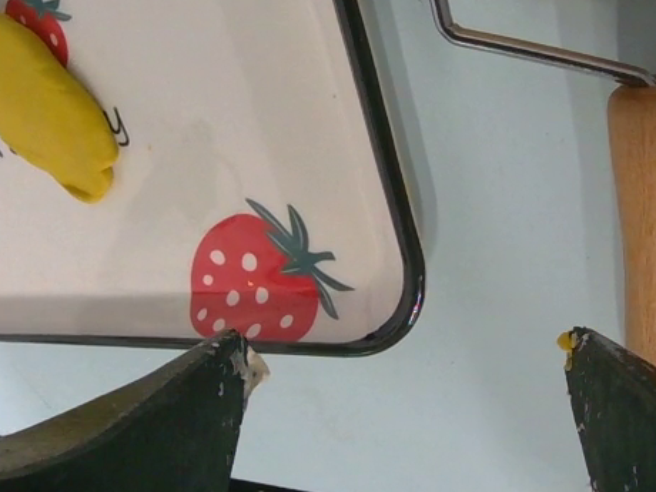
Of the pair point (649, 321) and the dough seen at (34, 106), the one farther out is the dough seen at (34, 106).
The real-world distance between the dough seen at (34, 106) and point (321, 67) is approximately 13.3 centimeters.
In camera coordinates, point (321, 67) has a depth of 20.9 centimeters.
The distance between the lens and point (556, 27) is 16.9 centimeters.
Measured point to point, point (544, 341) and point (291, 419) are 14.5 centimeters apart.
